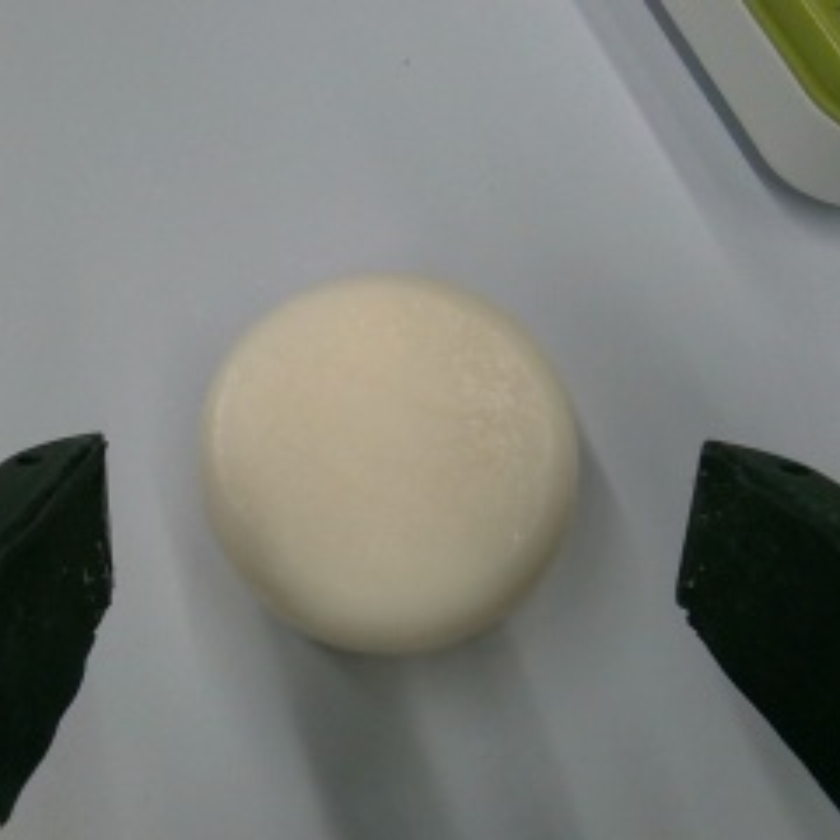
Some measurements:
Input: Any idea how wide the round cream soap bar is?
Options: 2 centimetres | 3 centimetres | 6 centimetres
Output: 6 centimetres
